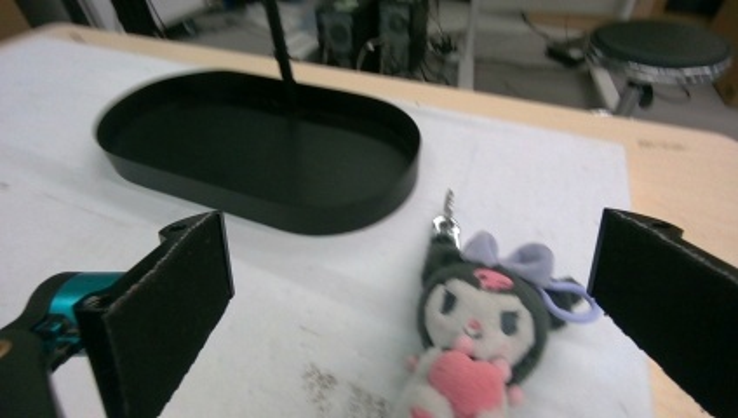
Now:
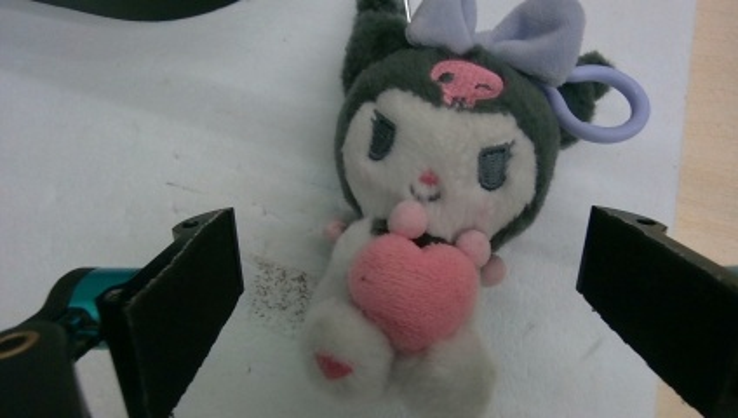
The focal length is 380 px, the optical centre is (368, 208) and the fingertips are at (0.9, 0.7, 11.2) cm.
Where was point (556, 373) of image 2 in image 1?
out of view
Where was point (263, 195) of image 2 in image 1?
[361, 344]
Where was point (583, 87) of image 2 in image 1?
[563, 295]
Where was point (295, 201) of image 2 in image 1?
[381, 349]
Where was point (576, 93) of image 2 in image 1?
[559, 297]
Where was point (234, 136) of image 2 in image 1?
[346, 305]
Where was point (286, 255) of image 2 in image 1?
[372, 385]
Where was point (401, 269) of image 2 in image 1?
[461, 364]
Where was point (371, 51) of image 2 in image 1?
[440, 263]
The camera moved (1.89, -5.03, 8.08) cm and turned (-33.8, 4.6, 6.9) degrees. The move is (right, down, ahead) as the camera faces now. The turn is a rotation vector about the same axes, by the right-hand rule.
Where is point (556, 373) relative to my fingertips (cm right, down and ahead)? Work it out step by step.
In image 1: out of view, so can't triangulate
Depth: about 12.9 cm
Right of the camera = (x - centre x) * depth / focal length = (556 - 368) * 12.9 / 380 = 6.4 cm
Down from the camera = (y - centre y) * depth / focal length = (373 - 208) * 12.9 / 380 = 5.6 cm
Offset = (right, down, depth) - fingertips = (6.4, 5.6, 12.9) - (0.9, 0.7, 11.2) = (5.5, 4.9, 1.7) cm
Between the fingers? no
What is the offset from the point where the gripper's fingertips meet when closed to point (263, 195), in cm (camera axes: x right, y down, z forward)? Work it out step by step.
In image 1: (361, 344)
Lens distortion: small
Without the rotation = (361, 344) rotated by (33.8, -4.6, -6.9) degrees = (333, 115)
Parallax in y = 115 - 195 = -80 px
Pixels from centre = 115 - 208 = -93 px
Depth = (focal length * move down - pixels from centre * move ahead) / parallax = (380 * (-5.03) - (-93) * 8.08) / (-80) = (-1911.4 - (-751.44)) / (-80) = -1159.96 / (-80) = 14.5 cm
Right of the camera = (x - centre x) * depth / focal length = (263 - 368) * 14.5 / 380 = -4.0 cm
Down from the camera = (y - centre y) * depth / focal length = (195 - 208) * 14.5 / 380 = -0.5 cm
Offset = (right, down, depth) - fingertips = (-4.0, -0.5, 14.5) - (0.9, 0.7, 11.2) = (-4.9, -1.2, 3.3) cm
Between the fingers? no
